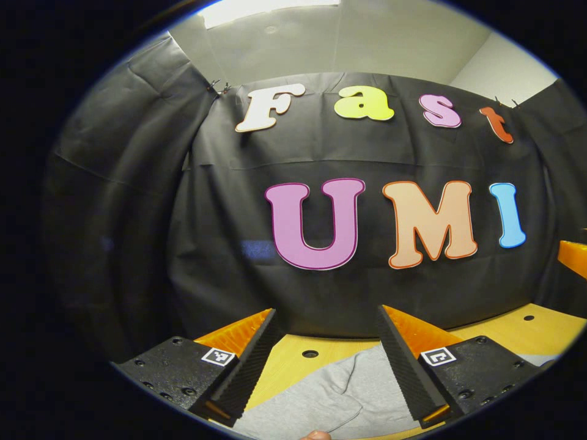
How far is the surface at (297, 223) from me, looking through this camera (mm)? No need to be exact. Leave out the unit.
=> 593
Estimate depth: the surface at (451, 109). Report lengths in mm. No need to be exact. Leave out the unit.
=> 487
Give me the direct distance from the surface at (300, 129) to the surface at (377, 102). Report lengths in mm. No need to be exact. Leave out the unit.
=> 330
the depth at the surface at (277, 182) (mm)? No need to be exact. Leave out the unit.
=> 620
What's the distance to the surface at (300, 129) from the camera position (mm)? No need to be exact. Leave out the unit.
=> 627
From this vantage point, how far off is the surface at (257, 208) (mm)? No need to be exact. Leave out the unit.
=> 633
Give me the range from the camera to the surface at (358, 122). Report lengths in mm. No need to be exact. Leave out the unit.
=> 585
